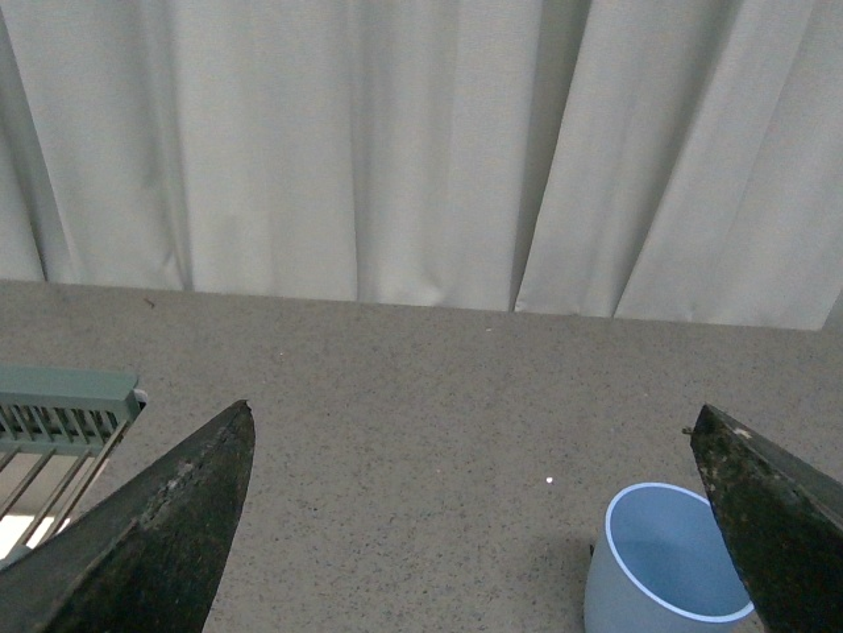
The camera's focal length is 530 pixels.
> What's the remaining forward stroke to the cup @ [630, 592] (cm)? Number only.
8.9
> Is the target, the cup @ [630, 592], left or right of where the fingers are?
right
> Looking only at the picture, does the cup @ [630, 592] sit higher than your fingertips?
no
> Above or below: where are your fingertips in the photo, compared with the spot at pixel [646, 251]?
below
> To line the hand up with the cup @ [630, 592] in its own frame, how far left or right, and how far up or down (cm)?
9.7 to the right, then 18.3 down
